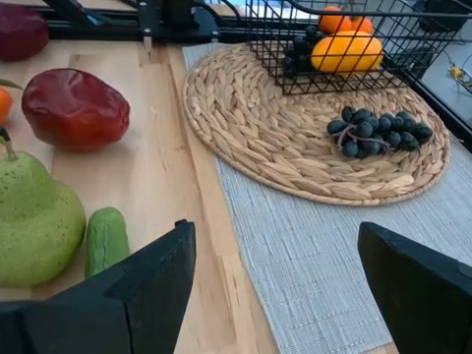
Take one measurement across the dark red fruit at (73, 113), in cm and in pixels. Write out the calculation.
True size ≈ 7.7 cm
Edges: (62, 149), (88, 72)
Size in the image = √((88 − 62)² + (149 − 72)²) = 81 px
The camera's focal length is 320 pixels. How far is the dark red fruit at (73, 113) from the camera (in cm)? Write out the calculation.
Distance from the camera = focal length × true size ÷ size in the image = 320 × 7.7 ÷ 81 = 30.4 cm
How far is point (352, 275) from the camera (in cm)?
28.2
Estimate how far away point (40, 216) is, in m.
0.206
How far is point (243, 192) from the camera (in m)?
0.328
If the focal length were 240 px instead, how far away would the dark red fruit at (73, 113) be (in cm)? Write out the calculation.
Distance from the camera = focal length × true size ÷ size in the image = 240 × 7.7 ÷ 81 = 22.8 cm
